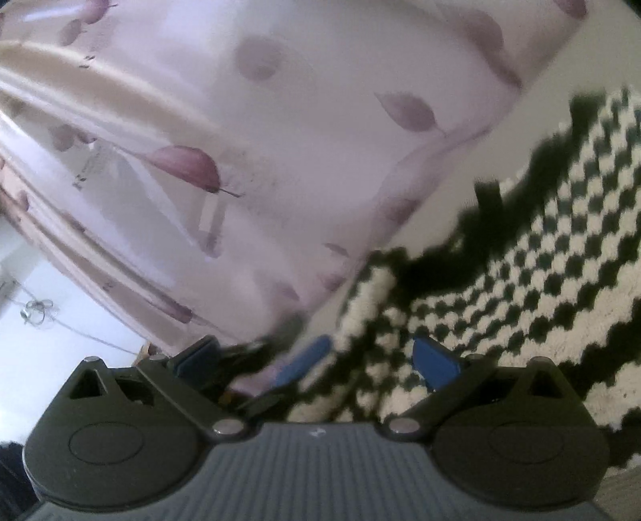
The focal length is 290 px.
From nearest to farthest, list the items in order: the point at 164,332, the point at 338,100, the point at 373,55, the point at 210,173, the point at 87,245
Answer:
the point at 373,55 < the point at 338,100 < the point at 210,173 < the point at 87,245 < the point at 164,332

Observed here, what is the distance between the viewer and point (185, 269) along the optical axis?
0.699 meters

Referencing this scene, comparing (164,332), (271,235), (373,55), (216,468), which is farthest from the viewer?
(164,332)

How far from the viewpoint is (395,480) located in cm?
4.0

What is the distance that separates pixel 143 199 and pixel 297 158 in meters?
0.423

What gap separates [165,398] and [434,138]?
0.404 meters

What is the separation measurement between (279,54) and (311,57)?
1.72 inches

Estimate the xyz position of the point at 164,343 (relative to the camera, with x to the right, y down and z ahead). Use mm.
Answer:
(-568, 307, 1001)

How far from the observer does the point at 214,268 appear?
68.8cm

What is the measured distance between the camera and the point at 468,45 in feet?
0.799

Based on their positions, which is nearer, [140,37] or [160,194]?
[140,37]

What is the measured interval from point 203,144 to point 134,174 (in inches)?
10.86

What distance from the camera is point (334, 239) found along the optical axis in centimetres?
52.4

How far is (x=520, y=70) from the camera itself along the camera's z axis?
0.229 meters

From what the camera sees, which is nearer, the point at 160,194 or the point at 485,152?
the point at 485,152

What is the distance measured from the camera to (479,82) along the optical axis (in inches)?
10.83

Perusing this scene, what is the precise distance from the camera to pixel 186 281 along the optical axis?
0.721 m

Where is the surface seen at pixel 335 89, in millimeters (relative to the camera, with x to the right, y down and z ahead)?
(28, -230, 348)

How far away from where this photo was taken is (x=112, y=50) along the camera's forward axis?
0.330 m

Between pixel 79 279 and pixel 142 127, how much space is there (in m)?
0.988

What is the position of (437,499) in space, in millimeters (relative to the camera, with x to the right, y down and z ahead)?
(20, 39, 34)

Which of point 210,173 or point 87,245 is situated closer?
point 210,173

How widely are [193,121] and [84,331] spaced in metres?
1.372
